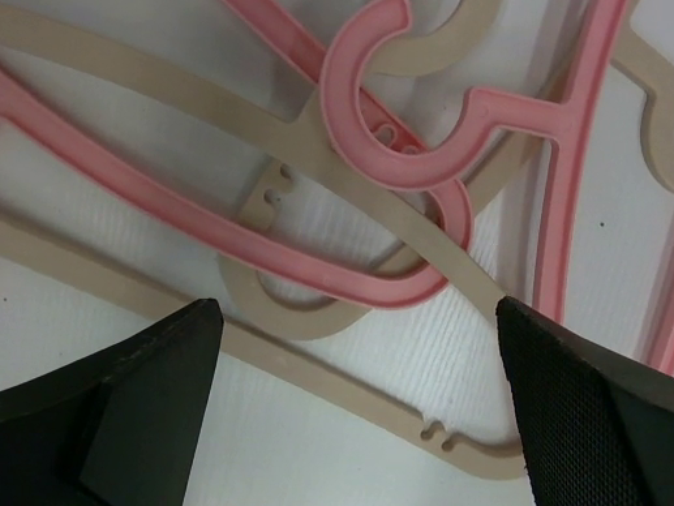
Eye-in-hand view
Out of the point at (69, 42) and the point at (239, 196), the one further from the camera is the point at (239, 196).
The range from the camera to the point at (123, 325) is 24.9 cm.
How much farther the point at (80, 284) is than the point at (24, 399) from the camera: 16.0 cm.
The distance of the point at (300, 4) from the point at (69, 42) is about 9.7 cm.
